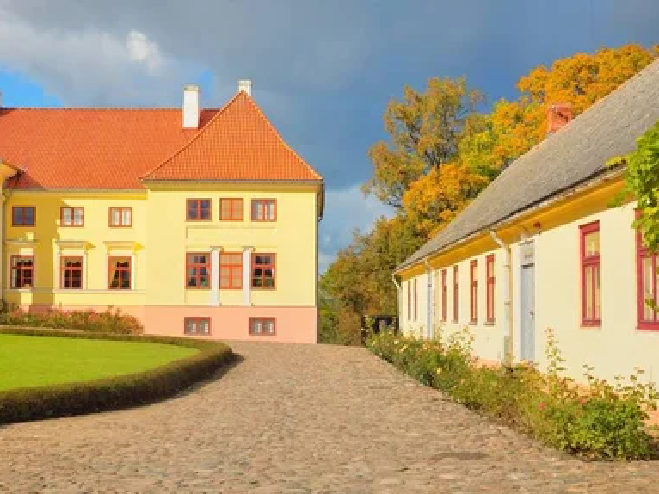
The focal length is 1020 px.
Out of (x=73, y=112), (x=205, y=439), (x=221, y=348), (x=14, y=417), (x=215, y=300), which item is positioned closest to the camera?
(x=205, y=439)

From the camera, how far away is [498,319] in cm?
2009

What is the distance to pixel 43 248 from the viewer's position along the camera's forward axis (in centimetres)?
4351

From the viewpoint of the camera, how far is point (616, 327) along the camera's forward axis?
1288 cm

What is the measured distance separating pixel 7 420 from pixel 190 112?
34.4 metres

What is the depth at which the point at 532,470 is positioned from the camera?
30.2ft

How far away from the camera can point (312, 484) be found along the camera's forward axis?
873 centimetres

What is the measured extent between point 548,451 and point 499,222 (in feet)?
26.5

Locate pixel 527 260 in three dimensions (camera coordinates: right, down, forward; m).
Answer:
(3.38, 0.24, 17.69)

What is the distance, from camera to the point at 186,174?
40.6 m

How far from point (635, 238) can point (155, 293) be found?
100 feet

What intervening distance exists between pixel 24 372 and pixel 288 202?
22026 mm

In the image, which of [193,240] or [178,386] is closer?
[178,386]

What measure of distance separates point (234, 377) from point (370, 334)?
12187 mm

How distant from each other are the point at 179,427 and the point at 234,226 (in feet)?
91.4

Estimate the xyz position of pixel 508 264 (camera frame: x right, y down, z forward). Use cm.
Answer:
(329, 32, 1900)

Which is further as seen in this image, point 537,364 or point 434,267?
point 434,267

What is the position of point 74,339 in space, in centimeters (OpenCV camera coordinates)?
(-810, 296, 3231)

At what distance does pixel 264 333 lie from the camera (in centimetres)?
4087

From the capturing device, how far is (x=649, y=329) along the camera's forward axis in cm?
1171

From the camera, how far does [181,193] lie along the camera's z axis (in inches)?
1603

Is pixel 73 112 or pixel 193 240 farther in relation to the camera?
pixel 73 112

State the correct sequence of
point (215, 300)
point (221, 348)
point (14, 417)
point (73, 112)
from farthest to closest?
point (73, 112)
point (215, 300)
point (221, 348)
point (14, 417)
